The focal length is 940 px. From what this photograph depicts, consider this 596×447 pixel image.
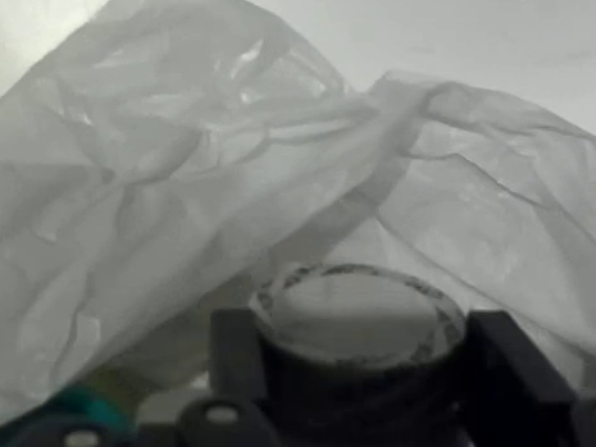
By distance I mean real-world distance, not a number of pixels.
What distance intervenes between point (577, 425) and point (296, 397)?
5.1cm

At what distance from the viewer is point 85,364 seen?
0.191 m

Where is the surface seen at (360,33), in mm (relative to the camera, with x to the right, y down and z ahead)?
(17, -52, 265)

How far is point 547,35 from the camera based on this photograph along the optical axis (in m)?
0.266

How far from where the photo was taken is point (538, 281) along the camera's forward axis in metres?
0.248

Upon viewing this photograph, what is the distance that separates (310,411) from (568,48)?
14.8cm

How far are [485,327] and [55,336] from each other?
3.37 inches

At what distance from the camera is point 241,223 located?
215 millimetres

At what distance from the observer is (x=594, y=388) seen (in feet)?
0.805

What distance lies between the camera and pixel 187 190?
21.4 centimetres

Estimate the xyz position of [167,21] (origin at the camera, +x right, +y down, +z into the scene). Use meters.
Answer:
(-0.033, -0.051, 0.234)

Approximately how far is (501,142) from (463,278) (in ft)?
0.120

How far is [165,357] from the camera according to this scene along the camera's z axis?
261 mm

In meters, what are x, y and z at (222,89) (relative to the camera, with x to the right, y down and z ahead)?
(-0.019, -0.033, 0.229)

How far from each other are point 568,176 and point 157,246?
112mm

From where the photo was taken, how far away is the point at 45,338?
0.620 feet

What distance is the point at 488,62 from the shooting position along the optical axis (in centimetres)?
26.6

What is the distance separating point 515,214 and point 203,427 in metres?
0.148
